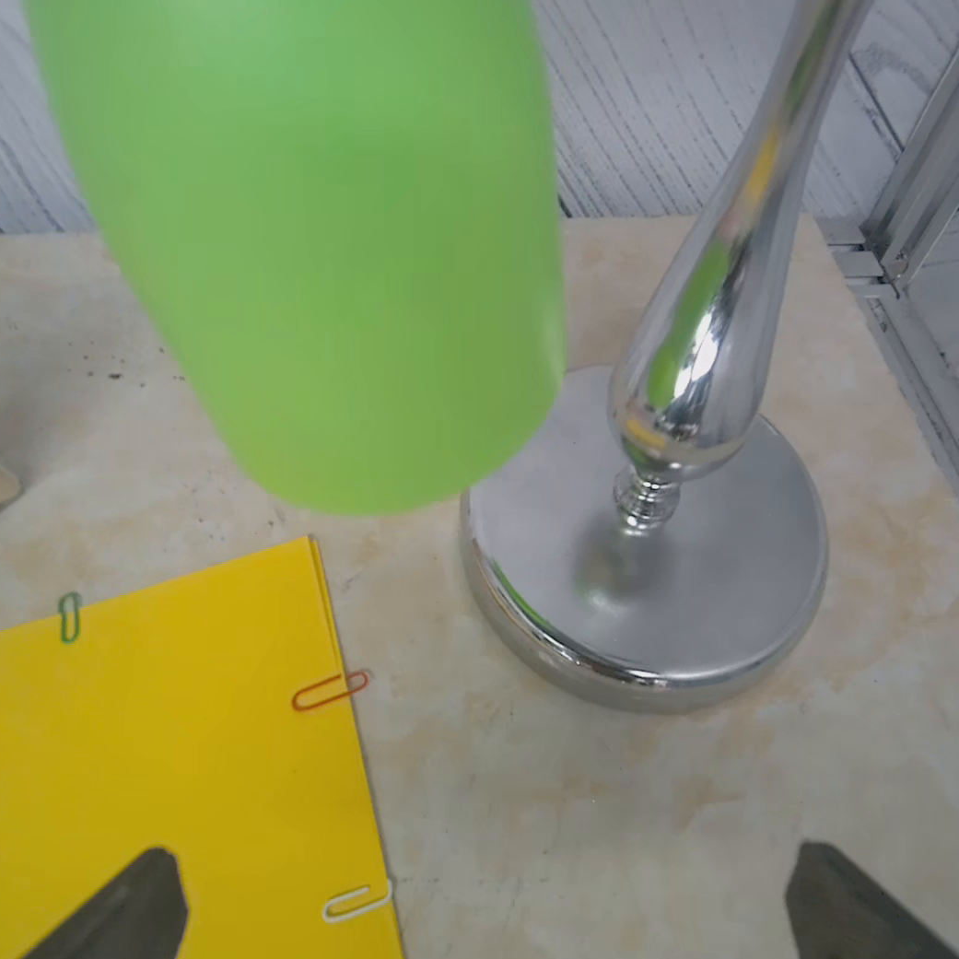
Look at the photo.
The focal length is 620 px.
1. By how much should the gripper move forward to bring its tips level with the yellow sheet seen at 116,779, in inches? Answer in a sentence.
The approach-axis offset between the TCP and the yellow sheet is 3.2 in.
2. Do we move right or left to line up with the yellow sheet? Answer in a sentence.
To bring the tool in line with the yellow sheet, nudge it left.
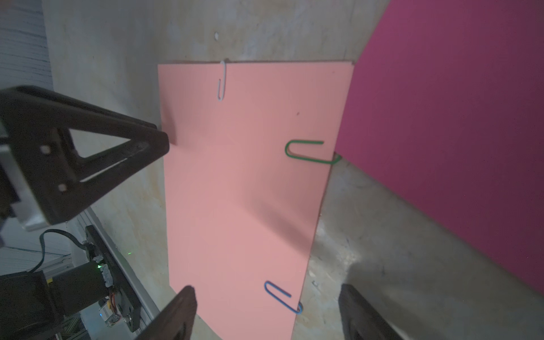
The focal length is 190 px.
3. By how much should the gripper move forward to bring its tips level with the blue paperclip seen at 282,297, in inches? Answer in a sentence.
The approach-axis offset between the TCP and the blue paperclip seen at 282,297 is 0.7 in.
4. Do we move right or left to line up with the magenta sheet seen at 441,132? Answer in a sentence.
To bring the tool in line with the magenta sheet seen at 441,132, nudge it right.
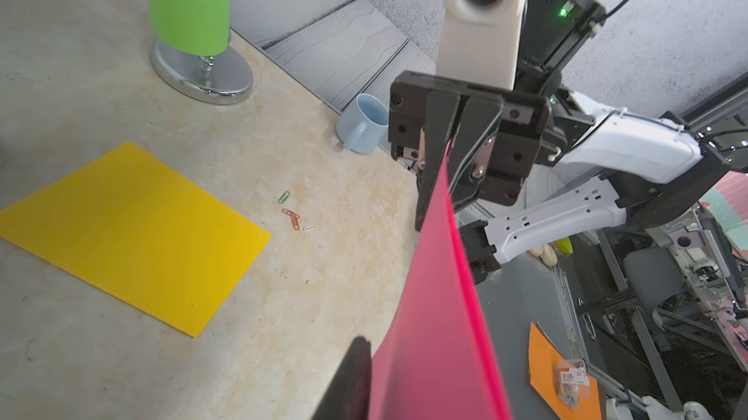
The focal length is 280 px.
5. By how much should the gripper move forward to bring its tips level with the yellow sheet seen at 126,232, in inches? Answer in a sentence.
The approach-axis offset between the TCP and the yellow sheet is 7.7 in.
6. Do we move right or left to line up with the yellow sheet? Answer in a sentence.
To bring the tool in line with the yellow sheet, nudge it left.
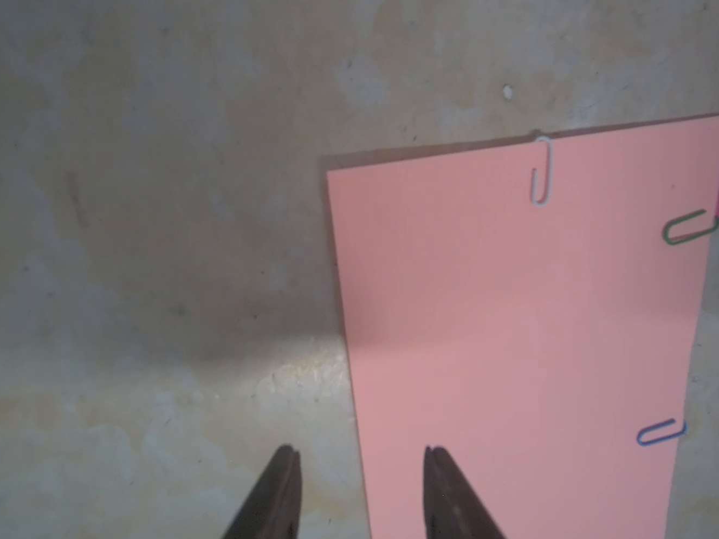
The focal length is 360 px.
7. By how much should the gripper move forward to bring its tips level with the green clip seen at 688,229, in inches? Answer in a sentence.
The approach-axis offset between the TCP and the green clip seen at 688,229 is 2.6 in.
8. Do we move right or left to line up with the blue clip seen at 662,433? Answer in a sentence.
To bring the tool in line with the blue clip seen at 662,433, nudge it right.
